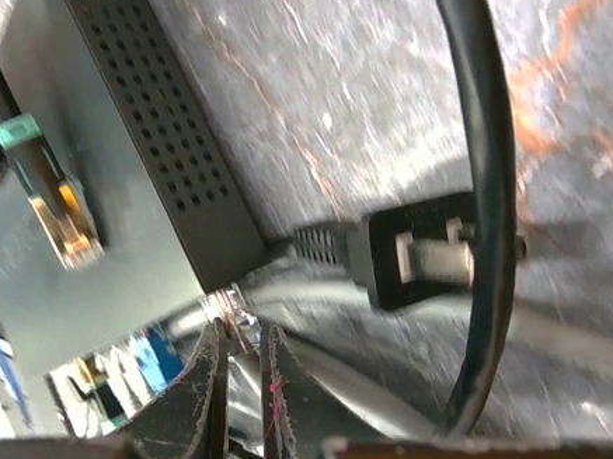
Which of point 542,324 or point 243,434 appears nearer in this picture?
point 542,324

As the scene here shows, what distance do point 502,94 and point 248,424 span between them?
149 mm

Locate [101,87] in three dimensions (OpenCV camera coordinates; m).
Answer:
(-0.052, -0.036, 0.136)

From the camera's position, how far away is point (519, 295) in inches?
4.62

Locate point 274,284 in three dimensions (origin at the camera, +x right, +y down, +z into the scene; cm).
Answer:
(-1.0, 1.6, 15.9)

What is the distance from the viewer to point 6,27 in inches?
6.04

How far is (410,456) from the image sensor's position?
34mm

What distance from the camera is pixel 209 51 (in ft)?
0.486

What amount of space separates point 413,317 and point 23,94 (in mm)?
129

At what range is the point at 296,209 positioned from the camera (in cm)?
14.8

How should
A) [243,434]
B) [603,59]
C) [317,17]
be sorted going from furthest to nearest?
[243,434]
[317,17]
[603,59]

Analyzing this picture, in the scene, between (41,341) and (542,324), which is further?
(41,341)

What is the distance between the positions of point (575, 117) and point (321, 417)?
0.221 feet

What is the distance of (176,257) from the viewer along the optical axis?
5.33 inches

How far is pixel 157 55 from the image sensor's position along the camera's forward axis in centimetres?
15.1

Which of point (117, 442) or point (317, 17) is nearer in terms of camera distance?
point (117, 442)

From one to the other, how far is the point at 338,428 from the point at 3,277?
0.194m

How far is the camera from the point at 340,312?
15.0cm

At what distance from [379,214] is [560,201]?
3.4 cm

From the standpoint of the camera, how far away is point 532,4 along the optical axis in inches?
3.90

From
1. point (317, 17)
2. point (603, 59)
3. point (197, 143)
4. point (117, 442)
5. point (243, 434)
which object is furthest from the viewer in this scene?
point (243, 434)

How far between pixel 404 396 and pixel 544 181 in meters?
0.069

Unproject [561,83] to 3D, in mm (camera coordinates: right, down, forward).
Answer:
(44, -25, 100)
